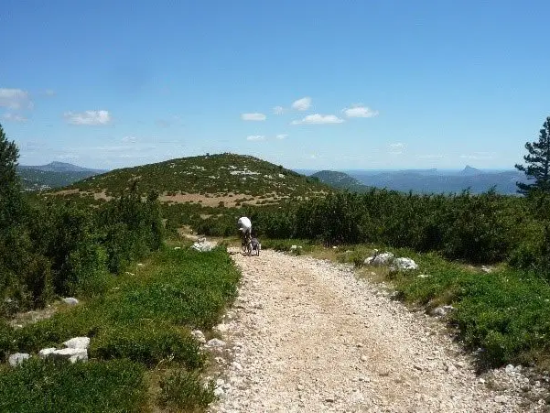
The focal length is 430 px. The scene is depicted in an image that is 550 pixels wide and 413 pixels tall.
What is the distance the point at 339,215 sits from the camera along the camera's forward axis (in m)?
24.4

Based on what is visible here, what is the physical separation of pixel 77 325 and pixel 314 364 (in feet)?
17.0

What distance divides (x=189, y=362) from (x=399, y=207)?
59.9 feet

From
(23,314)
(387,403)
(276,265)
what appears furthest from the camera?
(276,265)

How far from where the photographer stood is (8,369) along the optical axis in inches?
290

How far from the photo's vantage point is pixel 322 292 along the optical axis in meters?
14.0

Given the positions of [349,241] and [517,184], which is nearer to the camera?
[349,241]

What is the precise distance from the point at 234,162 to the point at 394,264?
64.5 meters

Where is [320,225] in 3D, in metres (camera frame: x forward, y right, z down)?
(25.17, 2.67, 1.12)

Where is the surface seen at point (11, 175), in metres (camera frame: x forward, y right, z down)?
(30.50, -18.38, -2.17)

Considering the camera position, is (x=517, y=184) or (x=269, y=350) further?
(x=517, y=184)

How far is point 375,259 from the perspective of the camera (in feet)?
55.6

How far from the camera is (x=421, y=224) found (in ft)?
65.3

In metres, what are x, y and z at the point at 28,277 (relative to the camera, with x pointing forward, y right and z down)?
(11.74, -6.61, 1.90)

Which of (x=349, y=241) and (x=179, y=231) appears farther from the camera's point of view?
(x=179, y=231)

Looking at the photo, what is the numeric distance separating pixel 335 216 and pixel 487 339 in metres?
15.8

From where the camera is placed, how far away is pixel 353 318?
11648 mm

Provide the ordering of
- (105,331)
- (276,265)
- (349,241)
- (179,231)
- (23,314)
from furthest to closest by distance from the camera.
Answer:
(179,231), (349,241), (276,265), (23,314), (105,331)

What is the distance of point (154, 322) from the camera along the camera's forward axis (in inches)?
386

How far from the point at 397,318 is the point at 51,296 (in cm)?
941

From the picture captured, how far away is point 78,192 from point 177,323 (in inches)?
2051

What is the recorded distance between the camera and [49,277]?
1202 centimetres

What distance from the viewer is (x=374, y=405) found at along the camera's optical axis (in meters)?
7.44
